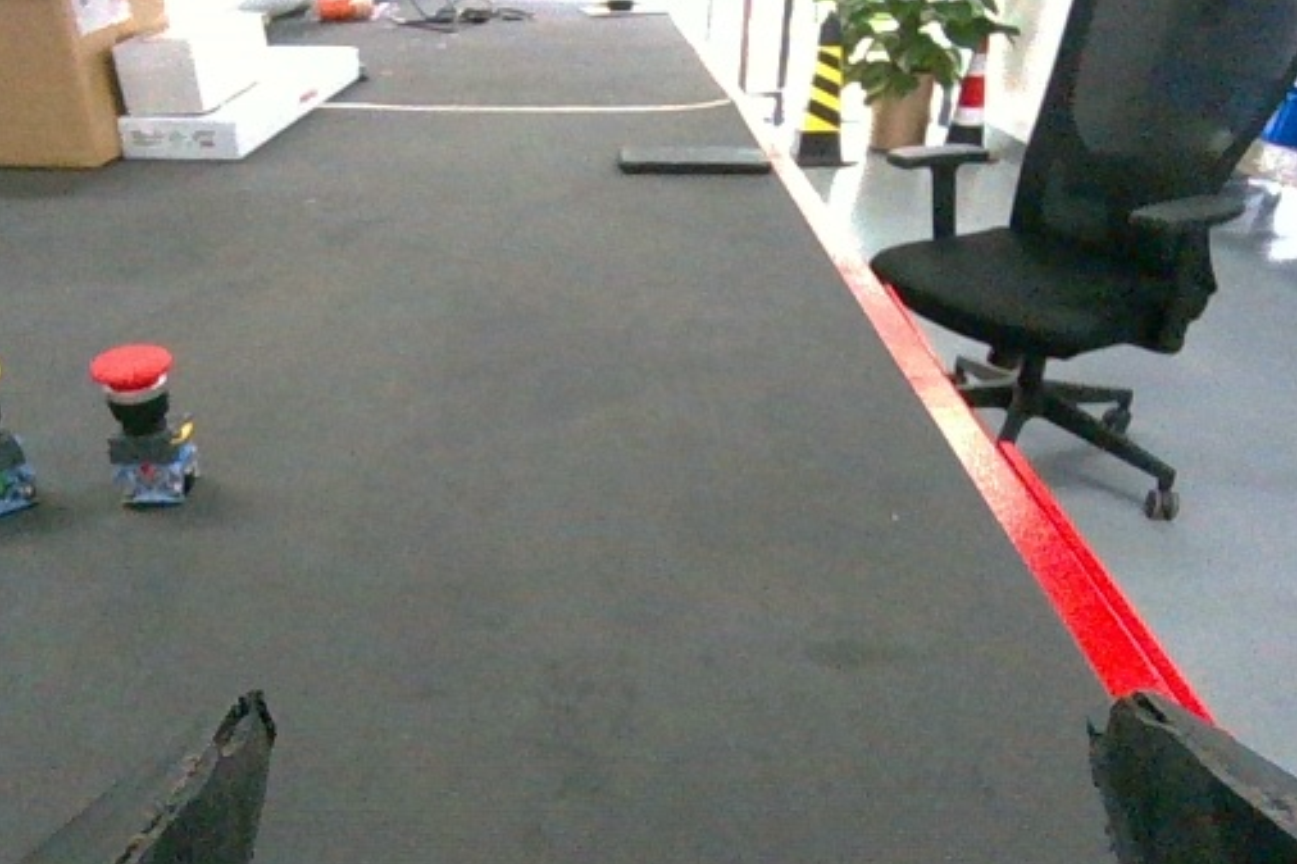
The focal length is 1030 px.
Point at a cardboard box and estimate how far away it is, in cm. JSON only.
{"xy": [185, 70], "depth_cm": 112.3}
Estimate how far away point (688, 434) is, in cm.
61.8
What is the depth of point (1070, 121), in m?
2.049
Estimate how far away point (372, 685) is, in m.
0.417
